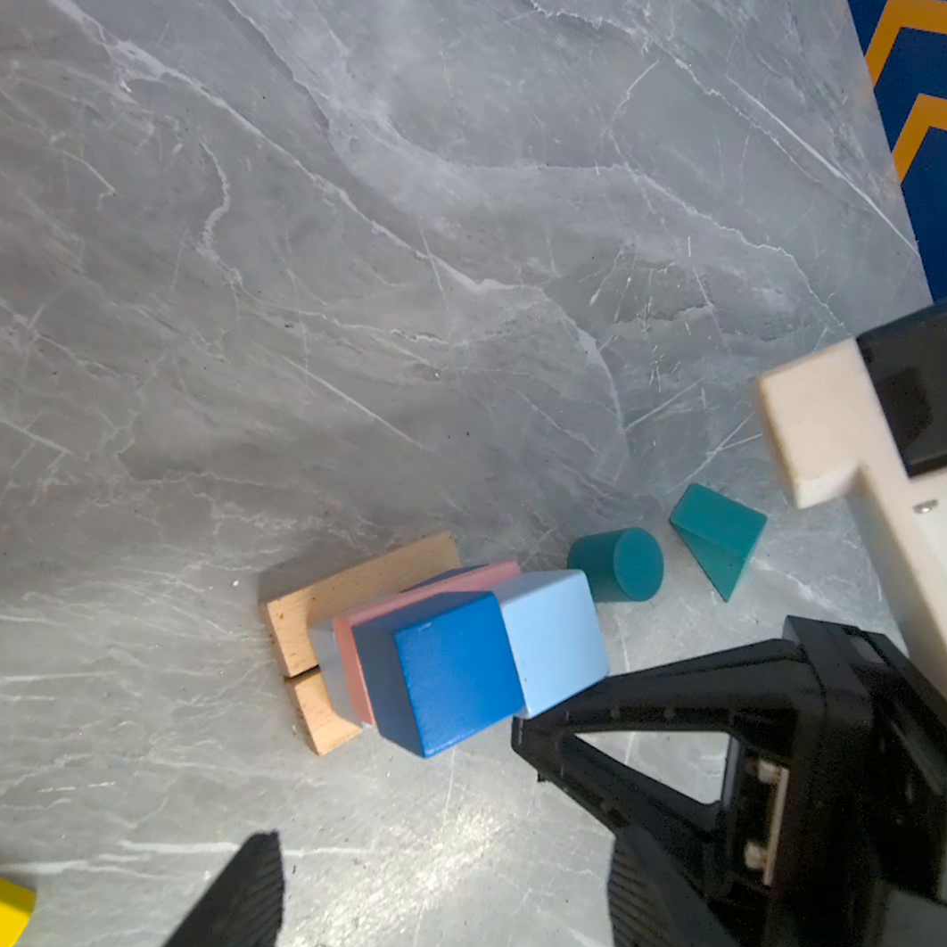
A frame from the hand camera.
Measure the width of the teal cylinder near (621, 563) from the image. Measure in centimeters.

2.8cm

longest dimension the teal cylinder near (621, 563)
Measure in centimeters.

4.2cm

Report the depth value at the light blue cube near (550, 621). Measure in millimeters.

158mm

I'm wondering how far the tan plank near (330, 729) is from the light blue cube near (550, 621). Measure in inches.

3.6in

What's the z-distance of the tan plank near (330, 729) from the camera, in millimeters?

204mm

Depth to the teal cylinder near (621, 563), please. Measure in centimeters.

25.3cm

